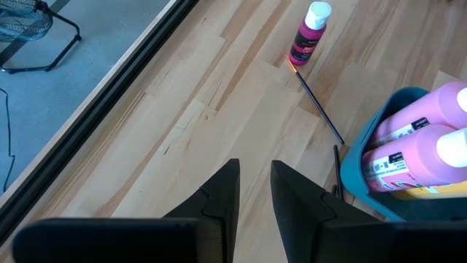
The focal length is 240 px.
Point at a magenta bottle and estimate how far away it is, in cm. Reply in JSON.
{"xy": [311, 28], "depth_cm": 30.2}
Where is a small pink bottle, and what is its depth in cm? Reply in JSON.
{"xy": [420, 161], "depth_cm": 19.4}
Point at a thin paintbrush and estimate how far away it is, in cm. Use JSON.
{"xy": [297, 73], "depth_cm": 36.9}
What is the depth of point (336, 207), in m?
0.06
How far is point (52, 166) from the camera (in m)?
0.31
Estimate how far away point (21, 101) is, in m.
1.28
